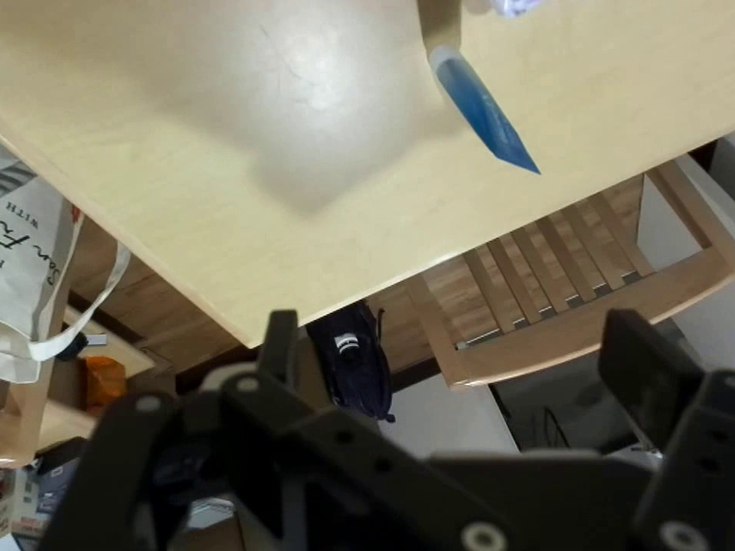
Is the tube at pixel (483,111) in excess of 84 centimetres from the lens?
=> No
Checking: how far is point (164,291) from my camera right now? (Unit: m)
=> 1.83
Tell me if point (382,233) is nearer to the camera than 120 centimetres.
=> Yes
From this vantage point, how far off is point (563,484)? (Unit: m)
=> 0.09
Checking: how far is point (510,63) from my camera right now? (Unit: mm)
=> 529
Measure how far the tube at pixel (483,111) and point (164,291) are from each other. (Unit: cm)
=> 159
